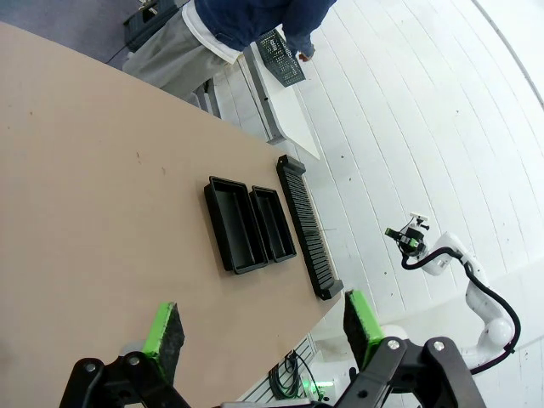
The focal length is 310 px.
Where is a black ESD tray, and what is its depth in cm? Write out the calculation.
Pixel: (239, 238)
Opposite edges: (222, 179), (248, 271)
Size in the image = √((248 − 222)² + (271 − 179)²) = 96 px
Actual size ≈ 18.9 cm
Distance = focal length × actual size ÷ size in the image = 310 × 18.9 ÷ 96 = 61.0 cm
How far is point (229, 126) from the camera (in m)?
0.78
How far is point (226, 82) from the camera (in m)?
2.67
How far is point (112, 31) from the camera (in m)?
1.73
